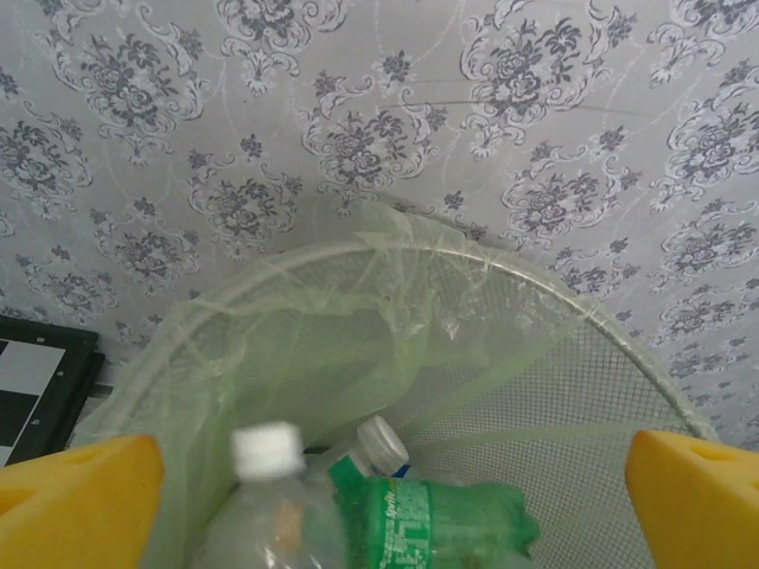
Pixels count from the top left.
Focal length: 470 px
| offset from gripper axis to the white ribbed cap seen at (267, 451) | Left: 59 millimeters, down: 95 millimeters |
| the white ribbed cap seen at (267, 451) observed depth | 221 millimeters |
